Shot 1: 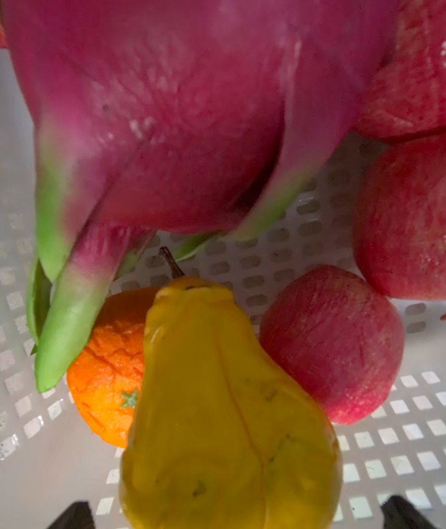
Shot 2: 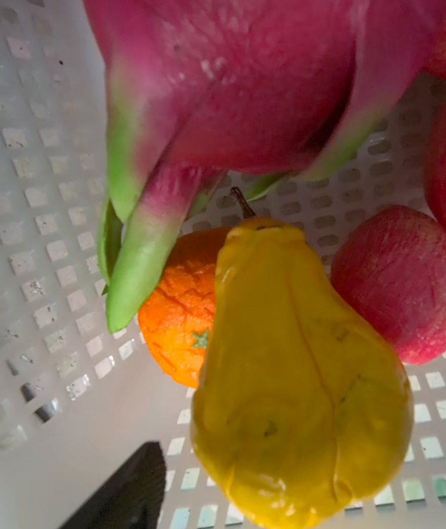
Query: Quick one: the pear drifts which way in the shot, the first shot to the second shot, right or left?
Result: Right.
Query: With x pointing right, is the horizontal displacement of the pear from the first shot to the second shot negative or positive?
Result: Positive.
